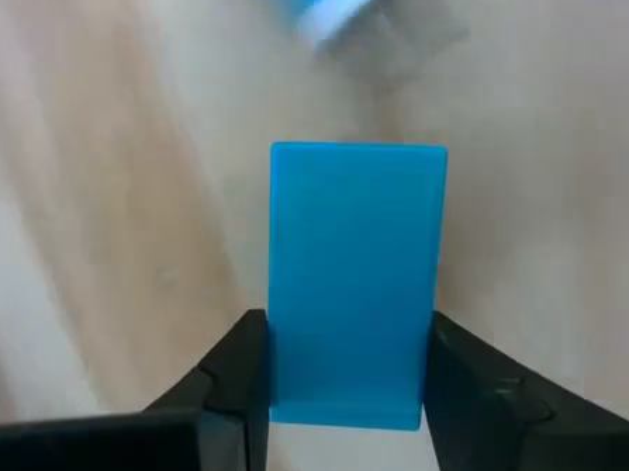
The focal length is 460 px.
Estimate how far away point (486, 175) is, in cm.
11.8
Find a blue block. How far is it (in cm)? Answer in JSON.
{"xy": [356, 191], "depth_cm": 8.8}
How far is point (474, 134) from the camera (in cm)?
11.5
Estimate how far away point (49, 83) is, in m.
0.101
